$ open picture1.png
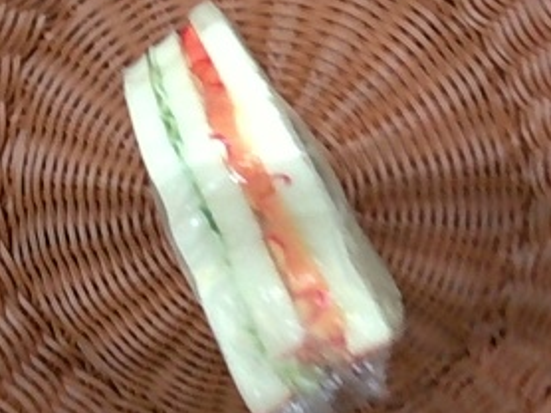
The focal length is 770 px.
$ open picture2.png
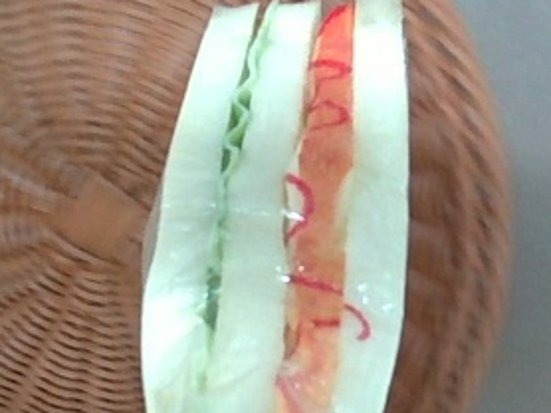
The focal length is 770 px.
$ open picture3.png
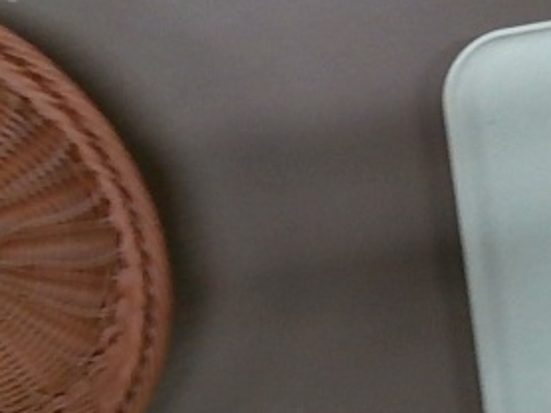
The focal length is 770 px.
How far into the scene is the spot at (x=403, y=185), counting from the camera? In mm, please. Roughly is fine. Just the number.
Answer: 420
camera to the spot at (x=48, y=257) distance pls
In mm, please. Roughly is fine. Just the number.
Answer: 434
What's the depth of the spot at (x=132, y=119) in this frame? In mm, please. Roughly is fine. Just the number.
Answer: 424
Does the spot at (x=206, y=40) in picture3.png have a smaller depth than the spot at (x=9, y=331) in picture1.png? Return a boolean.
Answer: False
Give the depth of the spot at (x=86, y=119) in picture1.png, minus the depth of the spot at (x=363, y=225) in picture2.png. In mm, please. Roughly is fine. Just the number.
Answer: 180
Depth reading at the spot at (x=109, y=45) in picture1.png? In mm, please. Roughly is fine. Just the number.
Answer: 317
